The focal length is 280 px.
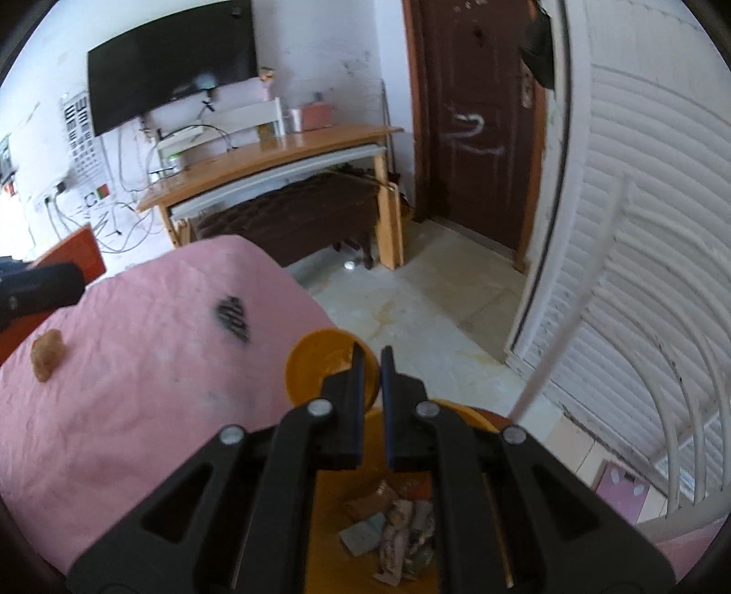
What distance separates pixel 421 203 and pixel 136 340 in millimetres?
1951

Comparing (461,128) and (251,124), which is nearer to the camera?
(251,124)

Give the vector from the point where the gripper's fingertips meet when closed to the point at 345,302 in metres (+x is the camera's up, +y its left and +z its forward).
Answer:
(-0.030, 0.121, 1.249)

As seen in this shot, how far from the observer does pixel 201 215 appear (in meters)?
1.225

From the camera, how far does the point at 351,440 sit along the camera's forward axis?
0.223ft

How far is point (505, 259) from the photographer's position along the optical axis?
5.064ft

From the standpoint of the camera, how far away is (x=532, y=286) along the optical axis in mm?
750

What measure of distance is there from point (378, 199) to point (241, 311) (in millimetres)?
1221

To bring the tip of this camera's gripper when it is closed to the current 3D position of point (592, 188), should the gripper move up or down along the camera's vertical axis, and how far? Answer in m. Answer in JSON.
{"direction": "up", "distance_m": 0.273}

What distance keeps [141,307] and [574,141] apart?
2.748 ft

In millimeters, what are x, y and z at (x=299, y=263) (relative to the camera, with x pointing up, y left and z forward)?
(153, 424, 1667)

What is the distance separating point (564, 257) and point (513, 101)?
3.226 ft

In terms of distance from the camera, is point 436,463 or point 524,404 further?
point 524,404

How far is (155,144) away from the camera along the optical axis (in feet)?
3.283

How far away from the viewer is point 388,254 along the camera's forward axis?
152.4 centimetres

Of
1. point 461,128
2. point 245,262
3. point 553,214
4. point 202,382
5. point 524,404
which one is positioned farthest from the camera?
point 461,128

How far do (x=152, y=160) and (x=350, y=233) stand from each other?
117.0 centimetres

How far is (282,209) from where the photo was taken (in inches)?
44.51

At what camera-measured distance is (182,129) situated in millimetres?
1029

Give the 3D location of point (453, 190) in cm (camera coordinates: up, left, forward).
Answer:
(64.1, -54.6, 171.5)

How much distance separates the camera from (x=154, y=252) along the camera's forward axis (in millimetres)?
1297

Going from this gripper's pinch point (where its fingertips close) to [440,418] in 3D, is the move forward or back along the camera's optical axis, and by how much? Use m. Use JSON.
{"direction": "back", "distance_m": 0.058}

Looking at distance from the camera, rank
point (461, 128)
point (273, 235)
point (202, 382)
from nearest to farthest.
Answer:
point (202, 382)
point (273, 235)
point (461, 128)

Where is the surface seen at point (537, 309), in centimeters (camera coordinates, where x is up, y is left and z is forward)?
(-6.4, -52.0, 76.7)

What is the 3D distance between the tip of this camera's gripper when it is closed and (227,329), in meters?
0.133

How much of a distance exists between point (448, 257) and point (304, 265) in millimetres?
855
